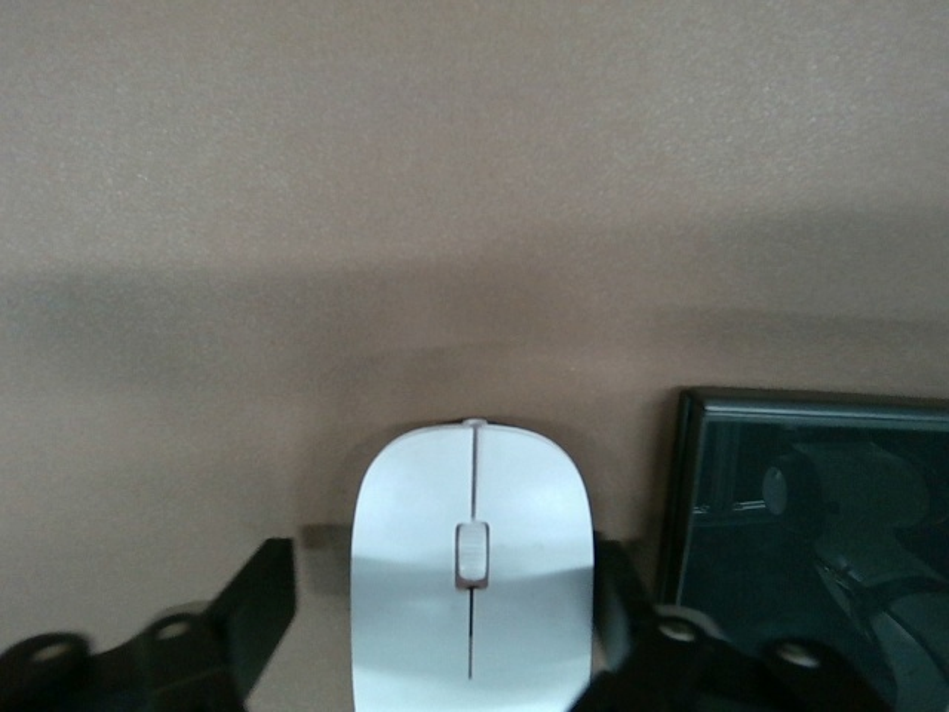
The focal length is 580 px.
Question: If we keep only the pixel columns to the right of the white mouse seen at (472, 570)'s center, is the black phone seen at (808, 551)'s center kept?
Answer: yes

Question: If someone crossed the black phone seen at (808, 551) over to the gripper's opposite side, would it move right or left as seen by the camera?
Answer: left

